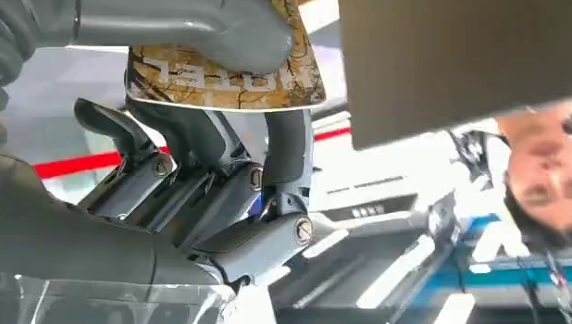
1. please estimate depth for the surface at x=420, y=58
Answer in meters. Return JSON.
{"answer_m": 0.311}
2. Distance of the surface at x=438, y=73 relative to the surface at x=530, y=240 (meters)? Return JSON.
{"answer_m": 0.653}
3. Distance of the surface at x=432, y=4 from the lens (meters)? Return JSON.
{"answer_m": 0.312}
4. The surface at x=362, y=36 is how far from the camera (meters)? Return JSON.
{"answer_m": 0.340}
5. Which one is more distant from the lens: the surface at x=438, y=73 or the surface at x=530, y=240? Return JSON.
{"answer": "surface at x=530, y=240"}
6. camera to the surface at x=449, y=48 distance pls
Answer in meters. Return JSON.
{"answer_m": 0.300}
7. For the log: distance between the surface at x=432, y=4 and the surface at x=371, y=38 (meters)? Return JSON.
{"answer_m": 0.053}
